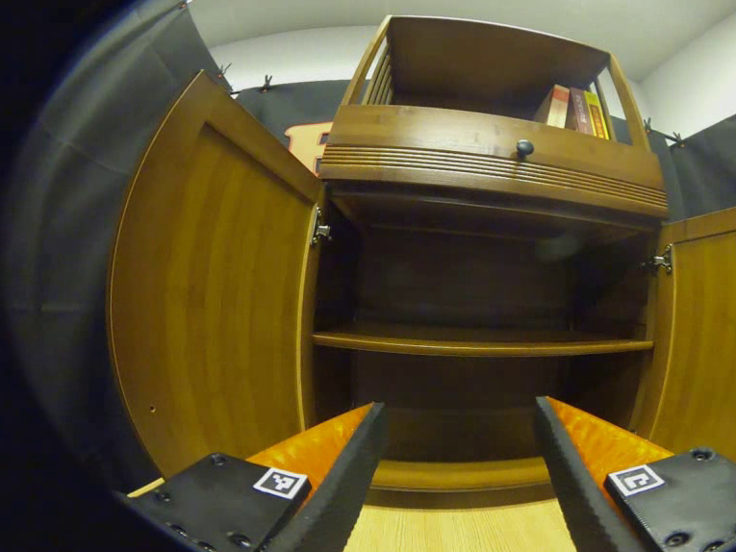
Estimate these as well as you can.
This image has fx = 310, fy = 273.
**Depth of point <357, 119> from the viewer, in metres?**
About 0.433 m

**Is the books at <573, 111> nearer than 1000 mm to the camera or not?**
Yes

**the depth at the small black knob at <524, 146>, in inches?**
About 14.3 in

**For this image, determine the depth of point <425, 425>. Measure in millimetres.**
About 742 mm

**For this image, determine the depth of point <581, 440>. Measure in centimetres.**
About 8.0 cm

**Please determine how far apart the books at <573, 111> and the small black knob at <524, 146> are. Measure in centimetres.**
About 37.8 cm

